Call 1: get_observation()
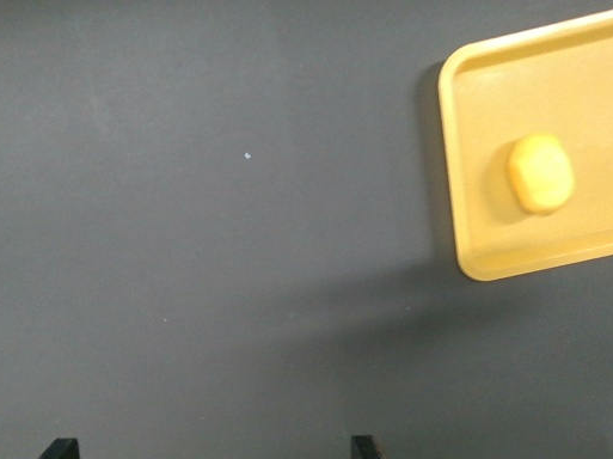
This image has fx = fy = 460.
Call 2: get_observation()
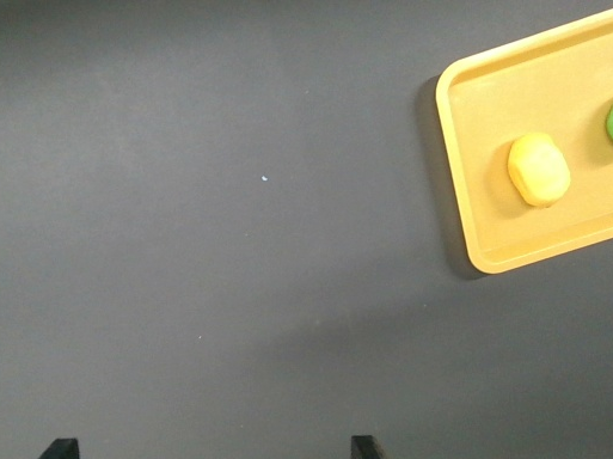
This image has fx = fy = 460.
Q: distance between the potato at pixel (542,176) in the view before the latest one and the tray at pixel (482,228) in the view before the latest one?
Somewhere around 9.0 cm.
